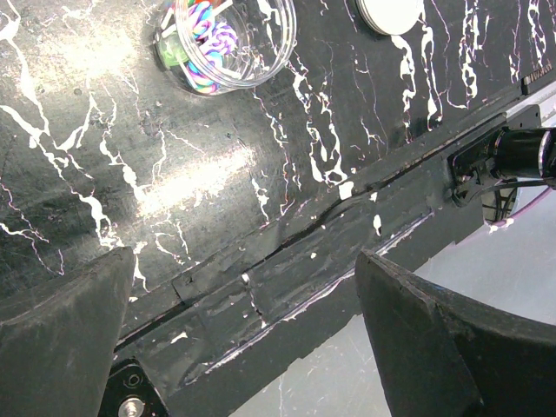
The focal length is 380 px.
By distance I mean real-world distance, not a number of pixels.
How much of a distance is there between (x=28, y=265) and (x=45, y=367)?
0.201 metres

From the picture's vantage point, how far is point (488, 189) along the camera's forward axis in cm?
52.0

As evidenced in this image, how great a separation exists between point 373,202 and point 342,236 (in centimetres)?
5.3

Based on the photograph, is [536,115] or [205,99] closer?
[205,99]

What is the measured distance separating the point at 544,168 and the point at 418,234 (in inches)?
6.33

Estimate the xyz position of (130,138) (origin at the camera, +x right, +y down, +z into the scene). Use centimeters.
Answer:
(-10.9, -5.2, 26.9)

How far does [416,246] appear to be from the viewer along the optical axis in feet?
1.515

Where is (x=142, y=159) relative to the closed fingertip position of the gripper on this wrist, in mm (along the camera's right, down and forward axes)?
(-88, -56, 128)

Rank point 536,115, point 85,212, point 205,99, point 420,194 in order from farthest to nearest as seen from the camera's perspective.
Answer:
point 536,115
point 420,194
point 205,99
point 85,212

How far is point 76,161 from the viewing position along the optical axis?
252 millimetres

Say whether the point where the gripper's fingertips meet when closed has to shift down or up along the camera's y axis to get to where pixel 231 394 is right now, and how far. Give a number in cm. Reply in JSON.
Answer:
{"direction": "down", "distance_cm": 15.6}

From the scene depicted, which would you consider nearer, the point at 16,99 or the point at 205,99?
the point at 16,99

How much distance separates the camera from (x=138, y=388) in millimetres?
298

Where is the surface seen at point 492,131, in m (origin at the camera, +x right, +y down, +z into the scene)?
(0.277, -0.100, 0.507)

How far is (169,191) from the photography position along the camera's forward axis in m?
0.291

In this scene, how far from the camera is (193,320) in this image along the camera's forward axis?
32.2 cm

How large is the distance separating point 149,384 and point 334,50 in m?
0.340

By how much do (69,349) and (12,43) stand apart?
222 millimetres

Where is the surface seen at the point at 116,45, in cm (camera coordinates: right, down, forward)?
(-11.4, -11.5, 25.6)

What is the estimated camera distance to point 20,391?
0.236ft

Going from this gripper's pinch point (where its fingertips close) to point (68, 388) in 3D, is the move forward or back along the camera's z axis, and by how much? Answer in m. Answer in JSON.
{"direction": "back", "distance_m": 0.057}

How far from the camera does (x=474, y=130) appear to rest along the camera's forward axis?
49.9cm

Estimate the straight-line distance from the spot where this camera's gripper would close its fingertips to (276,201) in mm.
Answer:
200

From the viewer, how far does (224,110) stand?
1.007 ft

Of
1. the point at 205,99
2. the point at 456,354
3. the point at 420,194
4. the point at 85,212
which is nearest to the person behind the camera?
the point at 456,354

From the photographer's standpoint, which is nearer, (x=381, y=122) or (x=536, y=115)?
(x=381, y=122)

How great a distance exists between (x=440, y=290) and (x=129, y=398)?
0.939 feet
